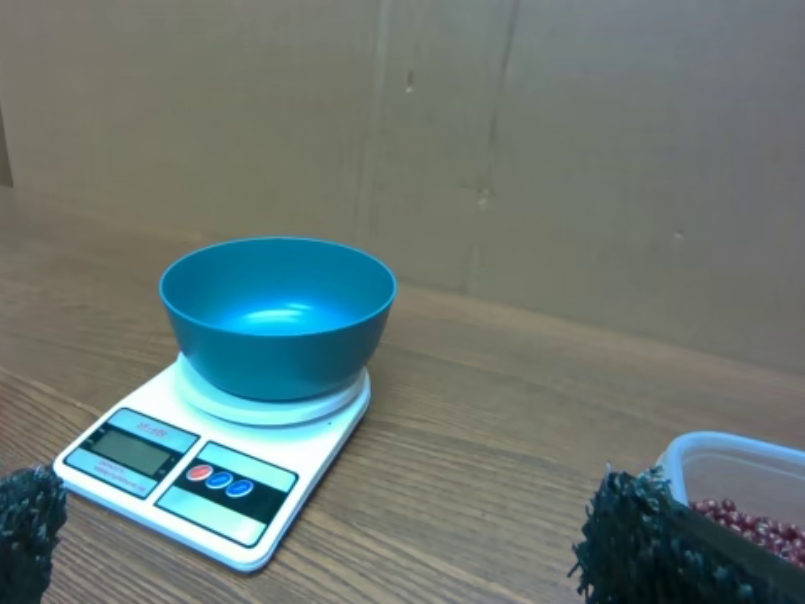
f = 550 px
Is the round blue bowl's width bigger than 72 millimeters?
(A) No (B) Yes
=> (B) Yes
Compare the depth of the round blue bowl and the scale; which is closer to the camera?
(A) the round blue bowl (B) the scale
=> (B) the scale
Let me know the depth of the display at 121,447.
(A) 346 millimeters (B) 82 millimeters (C) 711 millimeters (D) 168 millimeters
=> (A) 346 millimeters
